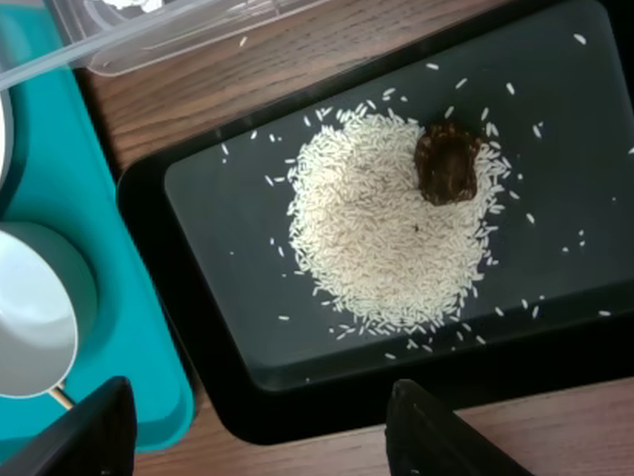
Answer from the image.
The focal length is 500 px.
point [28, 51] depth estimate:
23 cm
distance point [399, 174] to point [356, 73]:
6 cm
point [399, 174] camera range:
27 cm
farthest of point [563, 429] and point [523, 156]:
point [563, 429]
